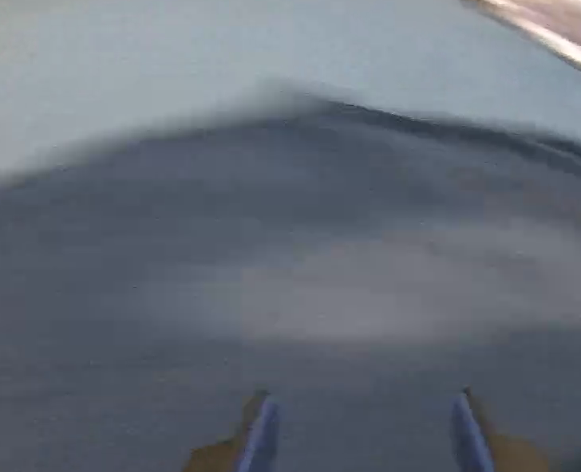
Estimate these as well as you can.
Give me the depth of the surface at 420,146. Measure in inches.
Close to 12.3 in.
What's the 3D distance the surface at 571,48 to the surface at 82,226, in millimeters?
756 mm
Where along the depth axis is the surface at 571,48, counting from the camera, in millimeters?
I'd estimate 659 mm.
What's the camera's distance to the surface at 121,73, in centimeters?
39.9 cm from the camera.
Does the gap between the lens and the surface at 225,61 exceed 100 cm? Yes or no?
no
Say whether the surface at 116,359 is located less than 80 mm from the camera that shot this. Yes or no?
no
